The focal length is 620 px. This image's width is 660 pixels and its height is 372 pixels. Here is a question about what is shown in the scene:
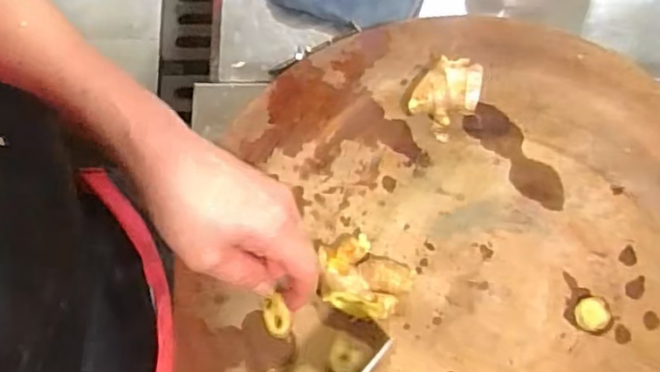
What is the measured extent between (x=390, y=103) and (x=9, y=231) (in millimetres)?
301

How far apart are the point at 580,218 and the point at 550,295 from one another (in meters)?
0.059

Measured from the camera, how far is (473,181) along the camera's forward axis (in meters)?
0.450

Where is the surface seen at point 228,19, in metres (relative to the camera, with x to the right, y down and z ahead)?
(-0.094, -0.154, 0.574)

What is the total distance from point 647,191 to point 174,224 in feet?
1.077

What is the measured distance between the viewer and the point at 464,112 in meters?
0.446

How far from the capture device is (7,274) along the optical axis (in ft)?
0.721

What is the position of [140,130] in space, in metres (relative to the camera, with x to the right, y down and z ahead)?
(-0.103, -0.030, 0.336)

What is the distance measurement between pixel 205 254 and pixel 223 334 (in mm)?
108

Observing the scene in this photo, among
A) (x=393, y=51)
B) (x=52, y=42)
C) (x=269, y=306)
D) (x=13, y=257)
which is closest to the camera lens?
(x=13, y=257)

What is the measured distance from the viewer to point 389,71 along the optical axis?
47.0 cm

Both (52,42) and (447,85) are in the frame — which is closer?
(52,42)

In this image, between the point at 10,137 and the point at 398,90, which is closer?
the point at 10,137

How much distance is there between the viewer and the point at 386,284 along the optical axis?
0.415 m

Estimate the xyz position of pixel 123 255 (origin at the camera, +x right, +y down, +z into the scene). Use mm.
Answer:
(-128, 43, 383)

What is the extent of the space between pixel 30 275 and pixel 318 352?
0.231m

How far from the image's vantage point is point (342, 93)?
1.528 feet

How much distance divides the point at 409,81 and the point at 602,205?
0.544 ft

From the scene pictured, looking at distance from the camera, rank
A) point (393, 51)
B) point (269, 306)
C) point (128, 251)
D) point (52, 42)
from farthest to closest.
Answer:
point (393, 51) → point (269, 306) → point (128, 251) → point (52, 42)

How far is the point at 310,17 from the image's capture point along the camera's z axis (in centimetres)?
56.6

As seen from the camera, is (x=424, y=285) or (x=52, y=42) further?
(x=424, y=285)

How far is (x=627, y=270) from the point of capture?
16.98 inches

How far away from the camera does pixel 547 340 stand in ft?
1.389
